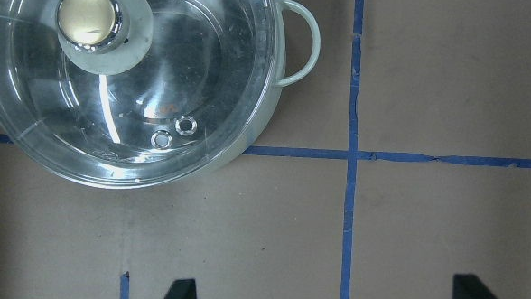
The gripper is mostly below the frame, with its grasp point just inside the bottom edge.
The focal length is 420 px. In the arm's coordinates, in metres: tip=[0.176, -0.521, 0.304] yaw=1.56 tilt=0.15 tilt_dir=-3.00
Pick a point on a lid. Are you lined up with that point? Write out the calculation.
Lid: at (137, 24)
Going straight down, the gripper lands at: (309, 201)
Offset right in the picture ≈ -0.123 m
Offset up in the picture ≈ 0.147 m
Picture right, in the arm's axes = (cos(yaw), sin(yaw)) = (cos(1.56), sin(1.56)) = (0.011, 1.000)
Picture up, in the arm's axes = (-sin(yaw), cos(yaw)) = (-1.000, 0.011)
Move = offset right × picture right + offset up × picture up = -0.123 × (0.011, 1.000) + 0.147 × (-1.000, 0.011) = (-0.148, -0.121) m
New position = tip + move = (0.176, -0.521) + (-0.148, -0.121) = (0.028, -0.642) m
Length of the move = √((-0.148)² + (-0.121)²) = 0.191 m
Lined up (within 0.02 m)? 0.191 ≥ 0.02, so no
